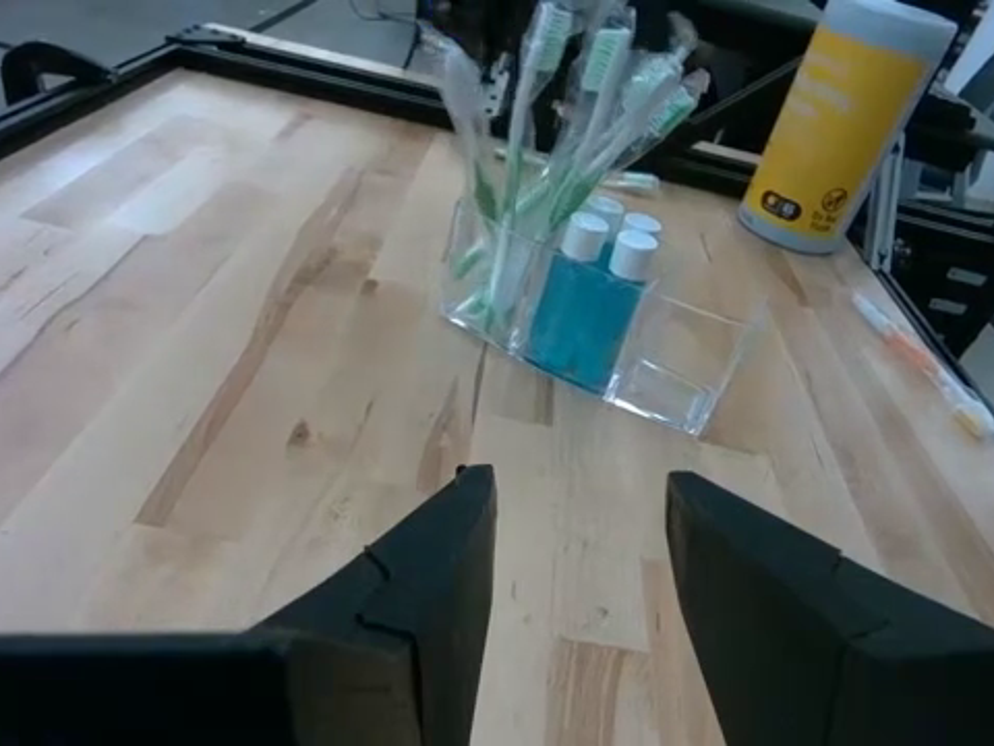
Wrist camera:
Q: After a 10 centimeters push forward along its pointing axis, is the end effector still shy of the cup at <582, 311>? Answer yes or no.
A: Yes
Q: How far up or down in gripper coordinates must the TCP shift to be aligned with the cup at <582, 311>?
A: Down: 2.8 centimeters
